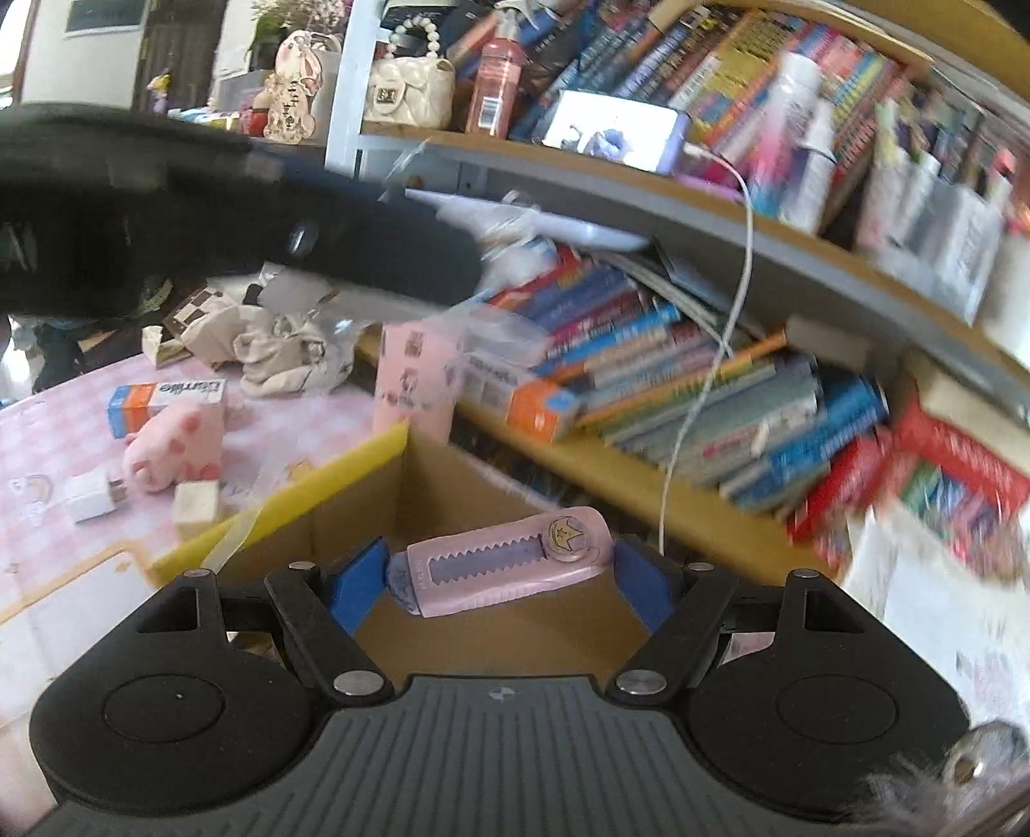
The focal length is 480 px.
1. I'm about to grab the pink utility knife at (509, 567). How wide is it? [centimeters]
The pink utility knife at (509, 567): about 2.4 cm.
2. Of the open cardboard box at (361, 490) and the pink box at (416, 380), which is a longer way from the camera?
The pink box, by depth.
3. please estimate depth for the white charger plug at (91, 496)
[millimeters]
Looks like 320 mm.
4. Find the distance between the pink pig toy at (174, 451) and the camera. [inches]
The camera is 14.5 in from the pink pig toy at (174, 451).
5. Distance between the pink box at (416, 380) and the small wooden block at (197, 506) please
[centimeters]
They're about 23.4 cm apart.
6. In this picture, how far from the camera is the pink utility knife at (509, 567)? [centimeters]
Roughly 13.9 cm.
